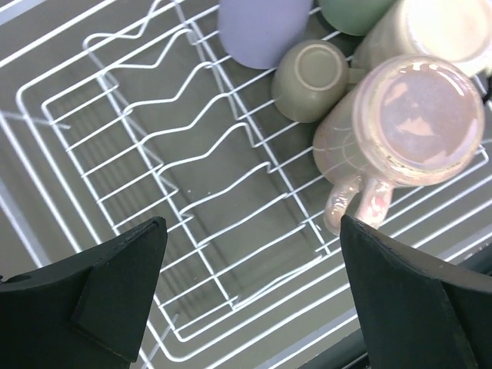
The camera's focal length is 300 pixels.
Input: I'd like to know the width of the cream mug located at (x=407, y=128).
Output: 7.4 cm.
Input: I'd like the real length of the cream mug located at (x=407, y=128), please.
Output: 13.0 cm.
Input: Which lies at a shorter distance from the camera: the green cup located at (x=354, y=17) or the lavender tumbler located at (x=258, y=30)?
Output: The lavender tumbler.
Input: Give me the range from the camera to the cream mug located at (x=407, y=128).
Output: 18.3 cm.
